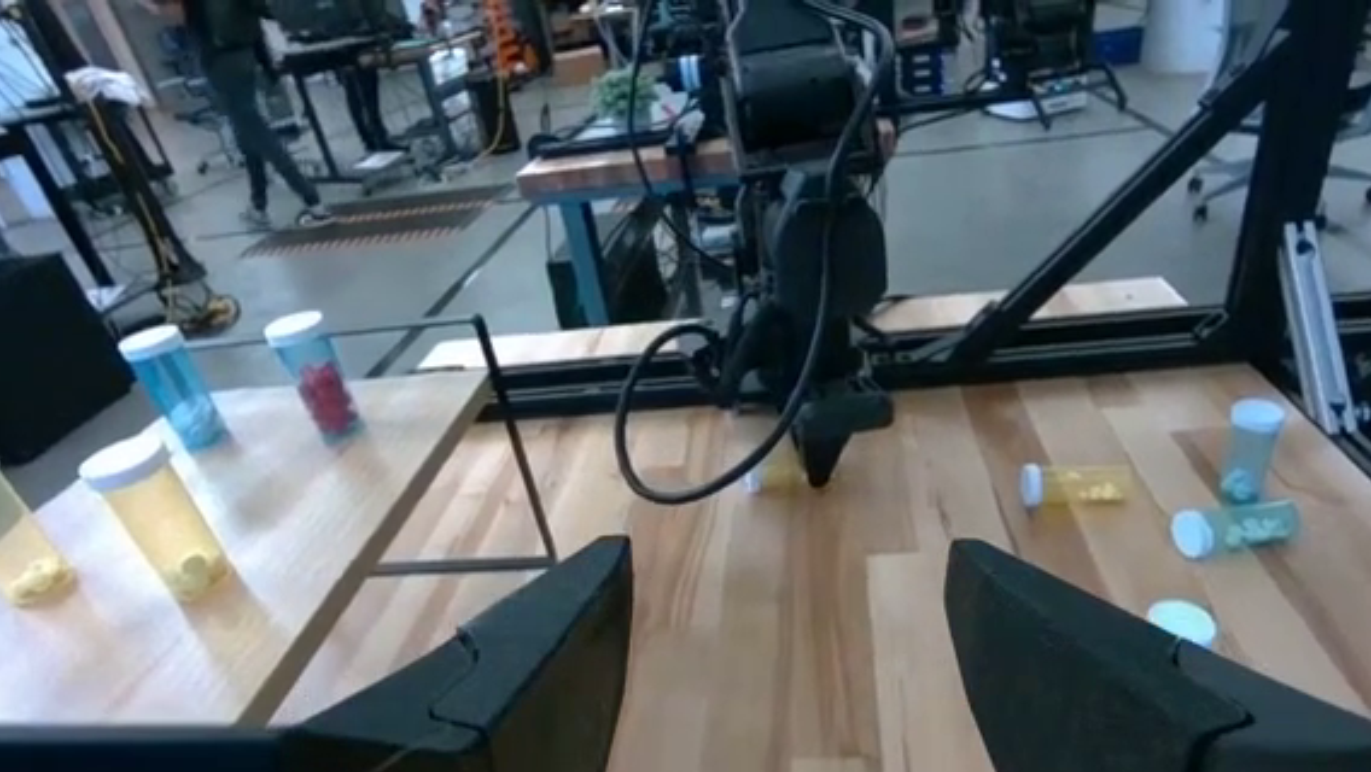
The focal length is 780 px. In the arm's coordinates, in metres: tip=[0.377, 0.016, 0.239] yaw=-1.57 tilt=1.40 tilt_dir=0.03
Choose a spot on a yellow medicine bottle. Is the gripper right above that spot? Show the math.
Yellow medicine bottle: at (131, 471)
Spot straight below the gripper: below the picture
Gap right in the picture ≈ -0.231 m
Gap up in the picture ≈ 0.144 m
Picture right, in the arm's axes = (cos(yaw), sin(yaw)) = (cos(-1.57), sin(-1.57)) = (0.001, -1.000)
Picture up, in the arm's axes = (-sin(yaw), cos(yaw)) = (1.000, 0.001)
Move = gap right · picture right + gap up · picture up = -0.231 · (0.001, -1.000) + 0.144 · (1.000, 0.001) = (0.144, 0.231) m
Goal = tip + move = (0.377, 0.016) + (0.144, 0.231) = (0.521, 0.247) m
Length of the move = √(0.144² + 0.231²) = 0.272 m
Lined up (within 0.02 m)? 0.272 ≥ 0.02, so no
